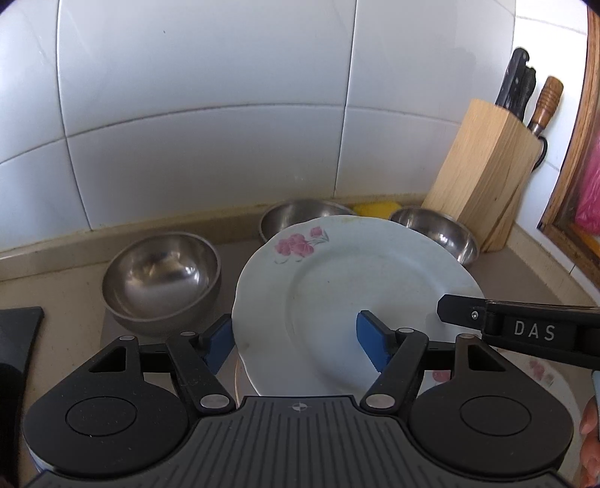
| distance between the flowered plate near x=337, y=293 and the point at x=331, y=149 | 219 mm |
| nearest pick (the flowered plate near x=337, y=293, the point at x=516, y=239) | The flowered plate near x=337, y=293 |
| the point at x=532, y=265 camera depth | 333 mm |
